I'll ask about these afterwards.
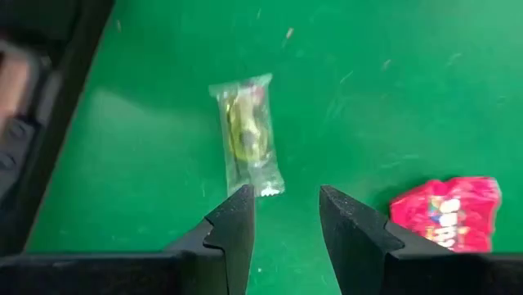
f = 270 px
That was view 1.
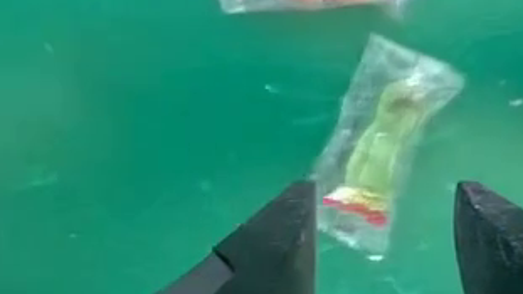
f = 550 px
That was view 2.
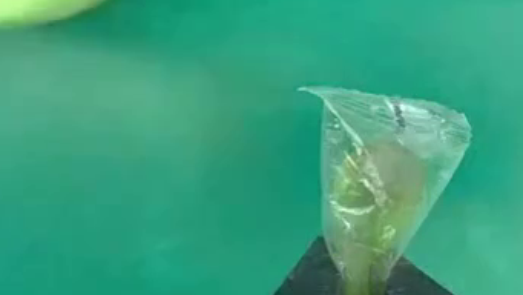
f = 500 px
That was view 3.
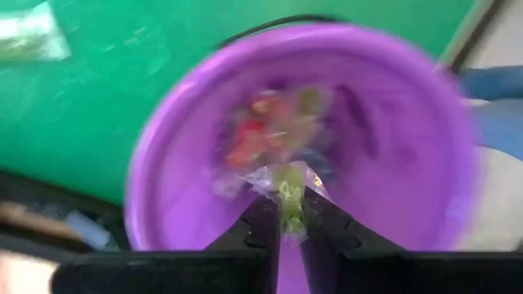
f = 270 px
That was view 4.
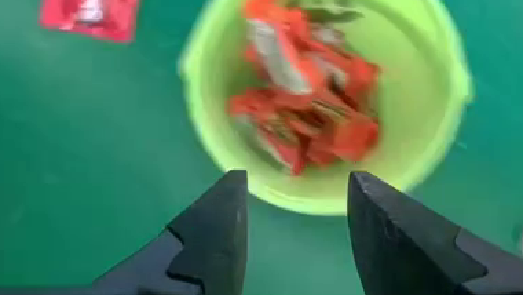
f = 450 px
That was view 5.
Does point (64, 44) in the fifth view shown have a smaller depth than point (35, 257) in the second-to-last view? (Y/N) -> N
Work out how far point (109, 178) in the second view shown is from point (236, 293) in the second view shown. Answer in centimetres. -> 15.0 cm
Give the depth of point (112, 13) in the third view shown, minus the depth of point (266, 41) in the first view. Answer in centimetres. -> 2.8 cm
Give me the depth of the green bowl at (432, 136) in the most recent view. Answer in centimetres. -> 23.9 cm
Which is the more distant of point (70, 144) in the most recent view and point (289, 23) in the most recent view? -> Point (70, 144) in the most recent view
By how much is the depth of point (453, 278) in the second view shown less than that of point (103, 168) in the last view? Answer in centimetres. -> 14.5 cm
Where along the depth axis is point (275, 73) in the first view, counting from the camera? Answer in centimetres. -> 17.4 cm
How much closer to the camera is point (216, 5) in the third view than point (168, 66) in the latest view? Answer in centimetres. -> 17.3 cm
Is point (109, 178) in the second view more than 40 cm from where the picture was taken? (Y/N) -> N
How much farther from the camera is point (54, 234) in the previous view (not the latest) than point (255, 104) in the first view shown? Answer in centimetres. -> 8.2 cm
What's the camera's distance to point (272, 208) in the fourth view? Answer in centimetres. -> 8.1 cm
